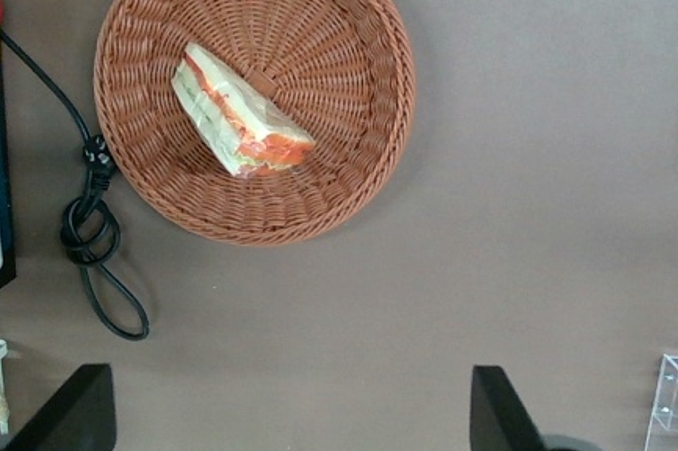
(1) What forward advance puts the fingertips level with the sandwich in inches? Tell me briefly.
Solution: About 14.1 inches.
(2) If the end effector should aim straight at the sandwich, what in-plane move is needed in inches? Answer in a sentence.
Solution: Adjust 2.9 inches to the left and 1.9 inches up.
